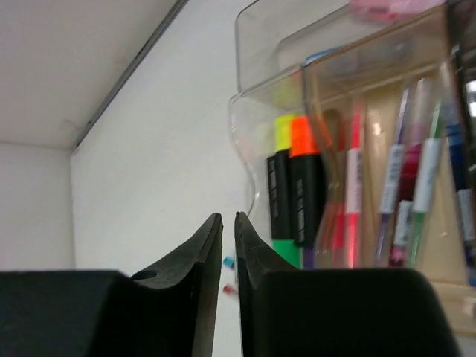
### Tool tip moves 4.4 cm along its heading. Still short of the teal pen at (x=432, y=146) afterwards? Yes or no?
yes

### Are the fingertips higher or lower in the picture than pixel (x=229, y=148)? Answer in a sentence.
The fingertips are lower in the picture.

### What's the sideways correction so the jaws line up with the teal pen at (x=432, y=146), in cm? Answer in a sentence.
The left-right offset of the teal pen at (x=432, y=146) with respect to the end effector is 13.1 cm right.

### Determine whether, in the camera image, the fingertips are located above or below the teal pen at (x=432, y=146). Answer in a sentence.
In the camera image, the fingertips are below the teal pen at (x=432, y=146).

